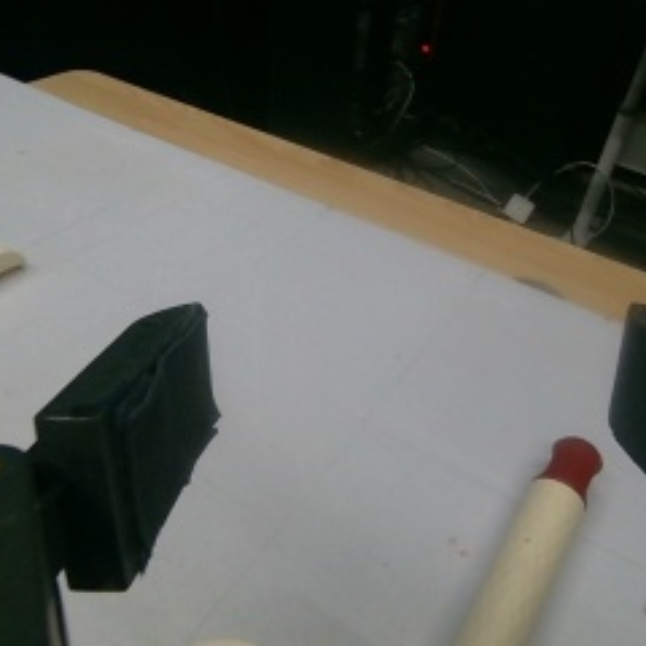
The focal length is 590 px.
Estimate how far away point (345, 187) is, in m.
0.479
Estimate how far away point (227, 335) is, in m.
0.314
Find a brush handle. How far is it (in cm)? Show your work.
Pixel: (518, 582)
Endpoints: (506, 535), (559, 561)
Apparent size = √((559 − 506)² + (561 − 535)²) = 59 px
Real size ≈ 2.1 cm
Depth = focal length × real size / apparent size = 590 × 2.1 / 59 = 21.0 cm
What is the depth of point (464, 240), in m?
0.434
